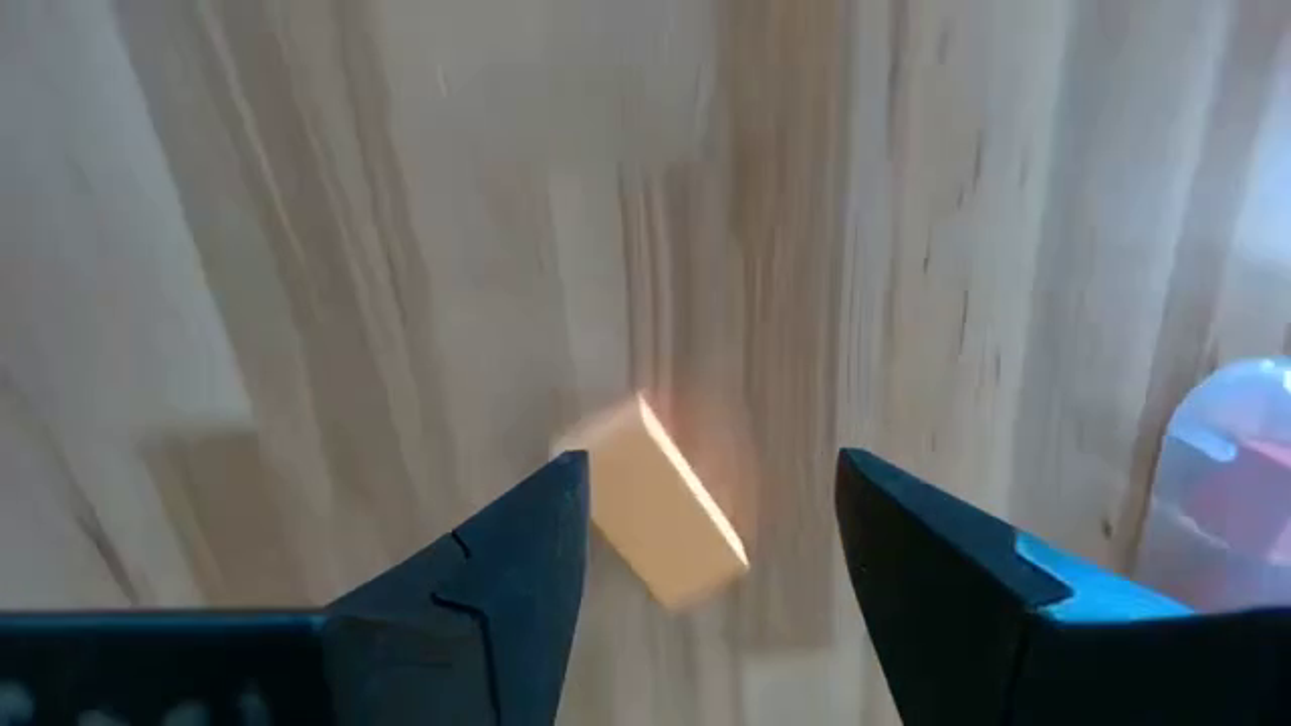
Depth of the plain light wood block near (x=656, y=513) from the viewer? Answer: 18.7 cm
Please check if the plain light wood block near (x=656, y=513)'s width goes beyond 7 cm. Answer: no
